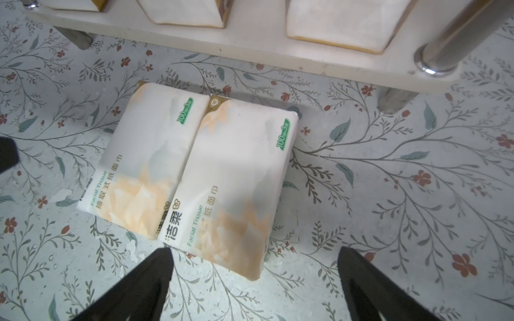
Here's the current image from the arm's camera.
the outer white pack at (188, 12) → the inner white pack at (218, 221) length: 186 mm
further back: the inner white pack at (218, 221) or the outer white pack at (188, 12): The outer white pack
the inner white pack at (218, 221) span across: 85 mm
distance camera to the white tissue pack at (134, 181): 161 mm
